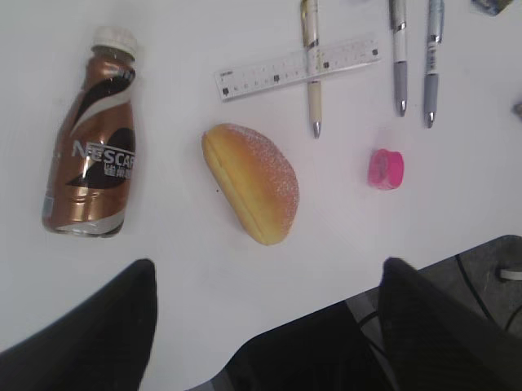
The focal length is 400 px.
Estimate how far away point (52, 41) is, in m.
0.336
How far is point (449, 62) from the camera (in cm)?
43.2
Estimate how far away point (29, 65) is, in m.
0.332
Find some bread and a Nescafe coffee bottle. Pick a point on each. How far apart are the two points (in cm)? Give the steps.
Bread: at (254, 175), depth ≈ 32.2 cm
Nescafe coffee bottle: at (93, 158), depth ≈ 29.3 cm
Gap across the image ≈ 11.7 cm
Depth gap = 32.2 - 29.3 = 2.9 cm
Total distance = √(gap across the image² + depth gap²) = √(11.7² + 2.9²) = 12.1 cm
